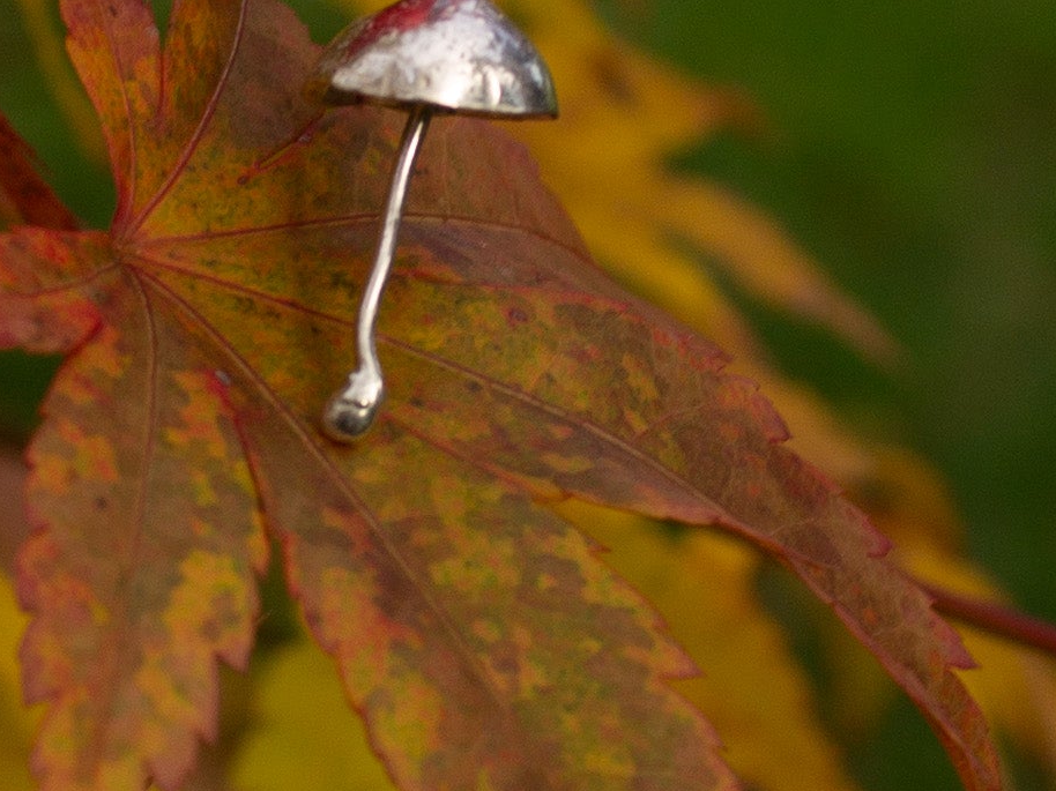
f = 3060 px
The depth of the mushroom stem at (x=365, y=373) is 17.5 centimeters.
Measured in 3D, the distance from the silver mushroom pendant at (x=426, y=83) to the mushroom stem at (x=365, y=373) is 1.7 centimeters.
